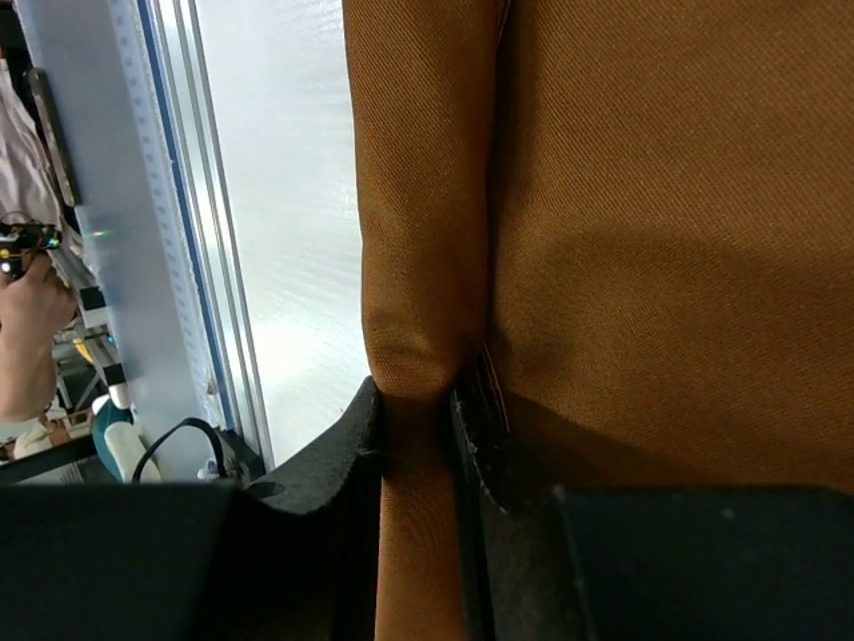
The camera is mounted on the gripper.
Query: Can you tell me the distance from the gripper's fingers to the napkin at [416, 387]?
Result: Approx. 0.021 metres.
